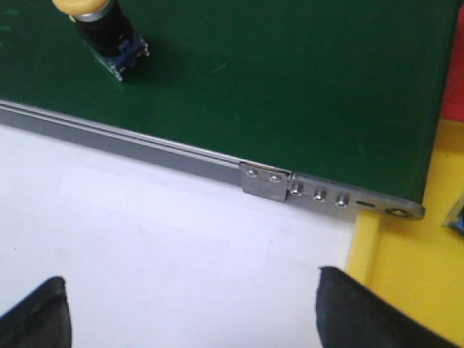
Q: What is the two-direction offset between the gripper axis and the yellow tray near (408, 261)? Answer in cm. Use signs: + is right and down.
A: (15.3, 8.3)
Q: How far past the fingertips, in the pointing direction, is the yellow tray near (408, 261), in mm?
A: 168
